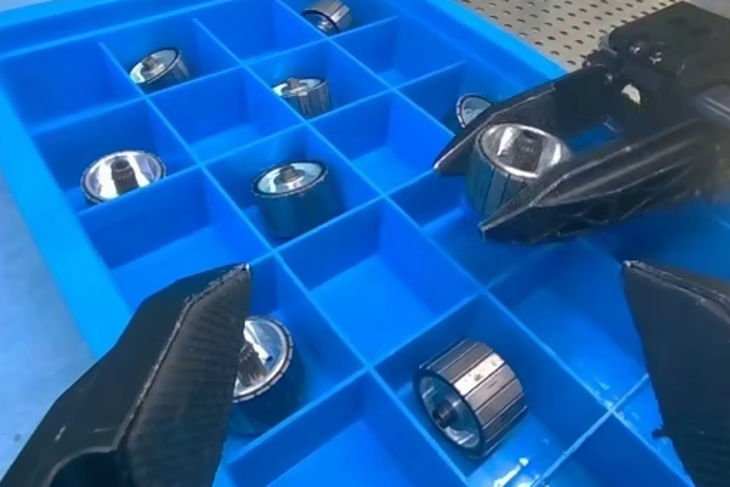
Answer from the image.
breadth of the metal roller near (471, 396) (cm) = 3.2
